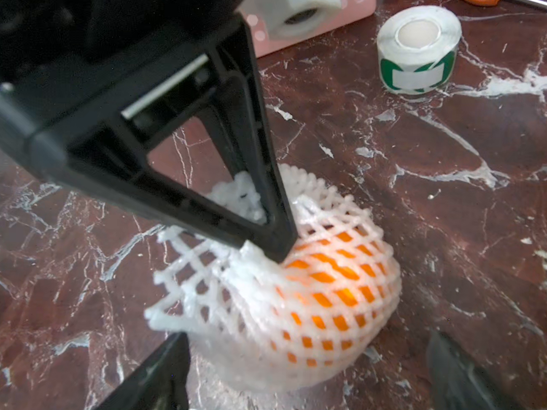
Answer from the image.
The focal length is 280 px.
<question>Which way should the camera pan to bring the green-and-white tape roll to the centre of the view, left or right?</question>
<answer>right</answer>
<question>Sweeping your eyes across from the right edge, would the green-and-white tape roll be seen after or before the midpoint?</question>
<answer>before</answer>
